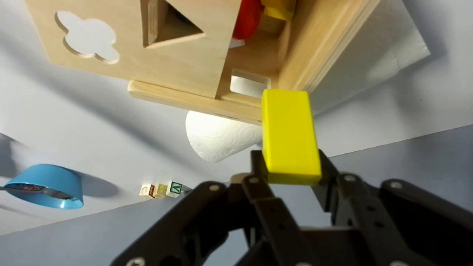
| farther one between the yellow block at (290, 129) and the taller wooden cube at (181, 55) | taller wooden cube |
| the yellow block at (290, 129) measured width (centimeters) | 3.2 |
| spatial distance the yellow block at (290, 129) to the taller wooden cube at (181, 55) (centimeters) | 9.8 |
